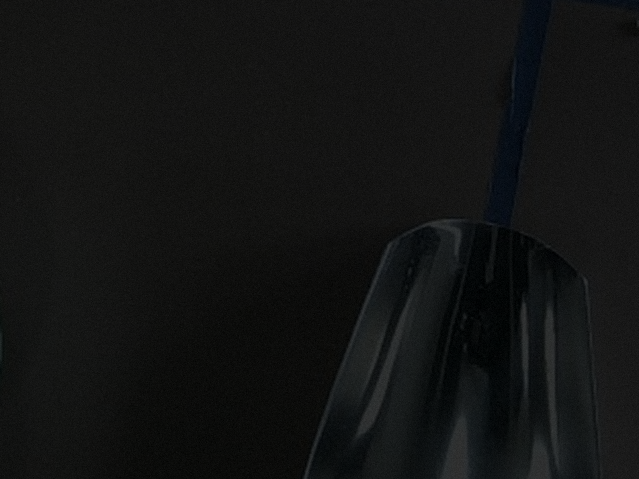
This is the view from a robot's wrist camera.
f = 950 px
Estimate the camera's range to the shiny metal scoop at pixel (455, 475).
32.1 centimeters
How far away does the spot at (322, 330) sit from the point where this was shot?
35.4 centimeters
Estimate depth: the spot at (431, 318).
32.9 centimeters
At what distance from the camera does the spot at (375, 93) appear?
34.8 centimeters
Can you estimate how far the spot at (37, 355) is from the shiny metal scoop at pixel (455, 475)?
16.5 centimeters
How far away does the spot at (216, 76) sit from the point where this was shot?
35.6 centimeters
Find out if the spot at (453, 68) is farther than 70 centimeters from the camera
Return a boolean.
False
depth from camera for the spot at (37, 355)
36.9 centimeters
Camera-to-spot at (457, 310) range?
32.8 centimeters
